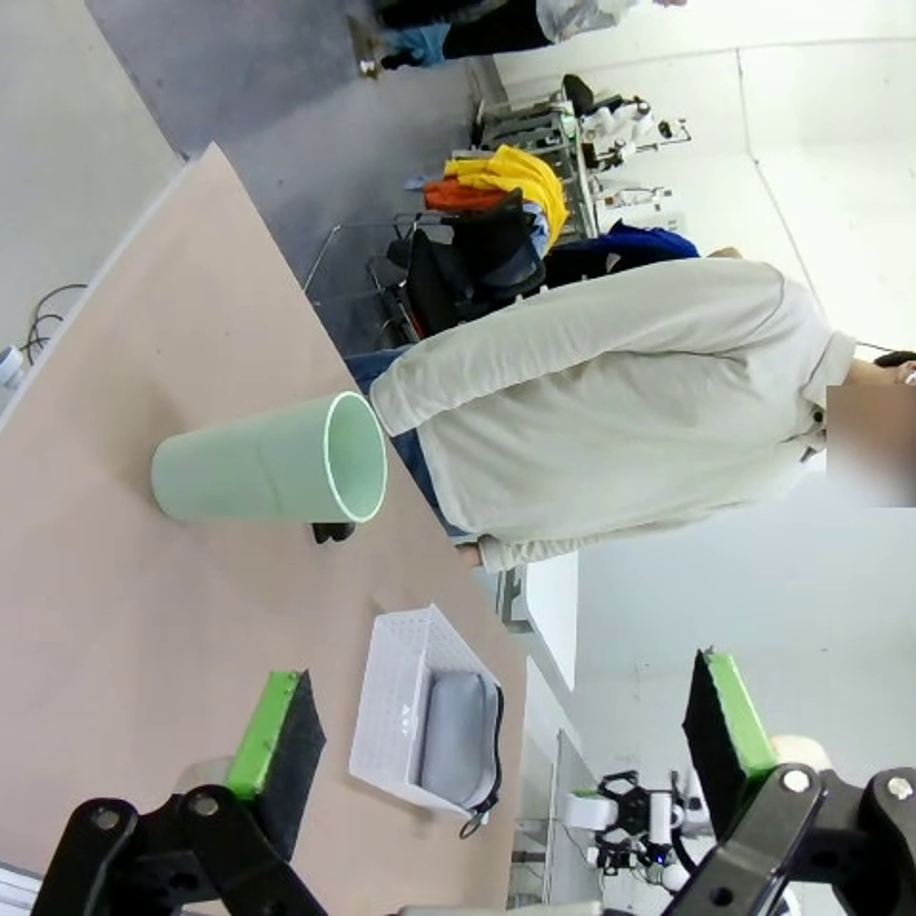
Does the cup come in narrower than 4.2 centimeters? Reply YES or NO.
NO

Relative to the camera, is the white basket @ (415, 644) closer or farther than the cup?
Farther

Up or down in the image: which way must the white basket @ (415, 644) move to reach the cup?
Up

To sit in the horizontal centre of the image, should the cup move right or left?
Right

